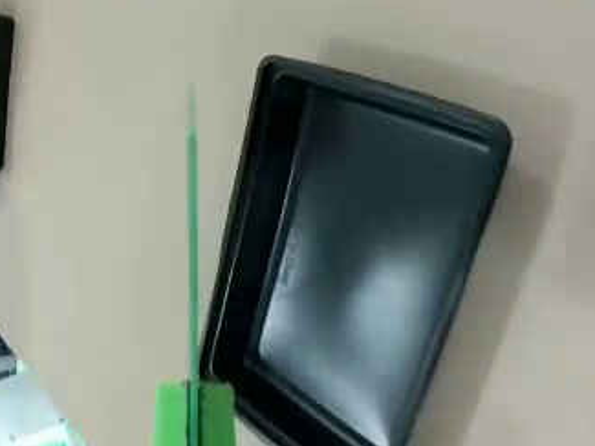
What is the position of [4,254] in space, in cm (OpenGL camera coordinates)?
(-31.2, -3.3, -65.3)

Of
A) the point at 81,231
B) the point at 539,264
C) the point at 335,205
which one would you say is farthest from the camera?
the point at 81,231

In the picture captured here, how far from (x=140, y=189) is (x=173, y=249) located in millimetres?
56

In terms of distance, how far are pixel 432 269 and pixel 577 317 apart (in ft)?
0.238

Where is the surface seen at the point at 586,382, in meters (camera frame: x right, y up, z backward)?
(0.119, -0.062, -0.244)

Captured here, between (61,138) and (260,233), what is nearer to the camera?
(260,233)

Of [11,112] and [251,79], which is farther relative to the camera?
[11,112]

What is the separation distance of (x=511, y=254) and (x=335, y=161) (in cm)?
10.6

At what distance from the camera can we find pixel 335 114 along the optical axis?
32.9cm

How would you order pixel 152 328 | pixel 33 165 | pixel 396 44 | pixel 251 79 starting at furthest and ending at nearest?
pixel 33 165 → pixel 152 328 → pixel 251 79 → pixel 396 44

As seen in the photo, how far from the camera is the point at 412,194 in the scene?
0.988ft

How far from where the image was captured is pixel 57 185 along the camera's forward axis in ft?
1.806

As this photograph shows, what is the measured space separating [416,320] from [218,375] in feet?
0.417

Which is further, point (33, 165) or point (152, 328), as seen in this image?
point (33, 165)

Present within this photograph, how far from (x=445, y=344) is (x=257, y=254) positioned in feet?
0.410

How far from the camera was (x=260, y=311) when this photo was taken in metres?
0.371

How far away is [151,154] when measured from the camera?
0.445 m

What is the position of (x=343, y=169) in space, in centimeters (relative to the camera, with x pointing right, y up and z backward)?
(2.3, 2.7, -32.9)

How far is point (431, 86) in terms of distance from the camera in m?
0.291

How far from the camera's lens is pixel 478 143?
0.275 metres

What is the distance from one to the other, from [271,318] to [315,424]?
2.63 inches

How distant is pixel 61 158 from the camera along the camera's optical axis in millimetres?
543

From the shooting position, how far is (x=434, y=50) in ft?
0.943
